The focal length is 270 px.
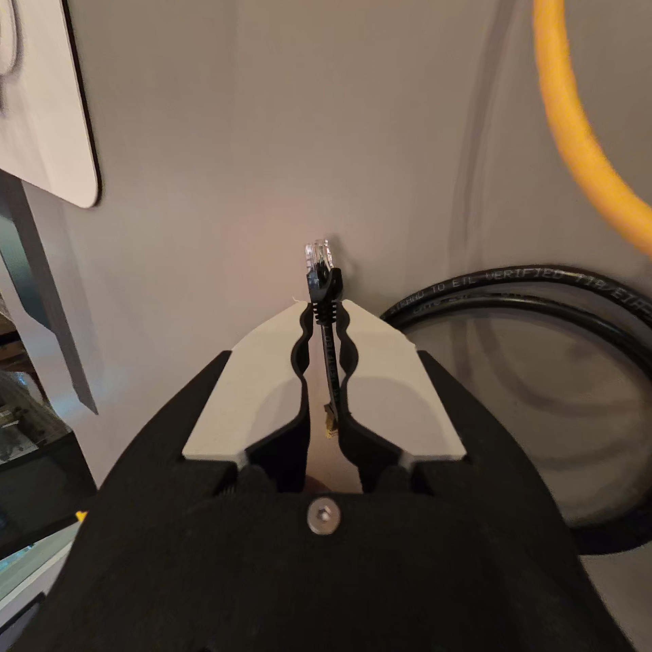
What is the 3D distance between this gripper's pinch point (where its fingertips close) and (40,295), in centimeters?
39.4

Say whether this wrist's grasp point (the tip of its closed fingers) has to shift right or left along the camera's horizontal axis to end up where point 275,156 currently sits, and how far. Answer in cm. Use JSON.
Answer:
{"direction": "left", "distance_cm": 2.4}

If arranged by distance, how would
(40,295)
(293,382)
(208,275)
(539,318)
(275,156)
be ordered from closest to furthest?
(293,382)
(539,318)
(275,156)
(208,275)
(40,295)

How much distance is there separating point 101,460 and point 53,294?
381 millimetres

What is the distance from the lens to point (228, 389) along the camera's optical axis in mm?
79

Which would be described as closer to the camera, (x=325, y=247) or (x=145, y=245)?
(x=325, y=247)

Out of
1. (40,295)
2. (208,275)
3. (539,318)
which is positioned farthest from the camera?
(40,295)

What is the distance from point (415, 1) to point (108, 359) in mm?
390

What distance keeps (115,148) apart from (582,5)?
230 millimetres

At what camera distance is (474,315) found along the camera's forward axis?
0.385ft

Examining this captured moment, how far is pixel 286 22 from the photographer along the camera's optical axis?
107mm

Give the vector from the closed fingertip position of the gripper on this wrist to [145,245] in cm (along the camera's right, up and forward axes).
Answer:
(-13.2, 4.9, 5.8)

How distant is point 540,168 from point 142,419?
0.424m

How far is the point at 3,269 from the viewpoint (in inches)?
14.06

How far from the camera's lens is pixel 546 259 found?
99 millimetres

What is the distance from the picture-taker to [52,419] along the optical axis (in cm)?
352.8

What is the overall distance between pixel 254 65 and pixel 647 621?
12.57 inches

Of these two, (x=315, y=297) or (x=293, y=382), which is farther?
(x=315, y=297)

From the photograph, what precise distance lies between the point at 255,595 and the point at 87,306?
0.347 m

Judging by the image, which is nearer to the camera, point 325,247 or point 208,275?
point 325,247

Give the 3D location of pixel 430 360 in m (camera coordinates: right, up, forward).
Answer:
(0.034, -0.011, 0.090)

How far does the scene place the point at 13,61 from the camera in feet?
0.576

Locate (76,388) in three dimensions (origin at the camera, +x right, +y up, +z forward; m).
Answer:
(-0.380, -0.096, 0.417)

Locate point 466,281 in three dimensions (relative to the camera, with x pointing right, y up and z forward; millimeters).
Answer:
(56, 18, 109)

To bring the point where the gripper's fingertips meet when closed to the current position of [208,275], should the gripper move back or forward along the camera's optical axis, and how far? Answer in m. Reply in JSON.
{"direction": "forward", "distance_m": 0.041}

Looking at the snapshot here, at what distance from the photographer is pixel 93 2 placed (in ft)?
0.464

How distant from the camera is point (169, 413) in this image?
7.2cm
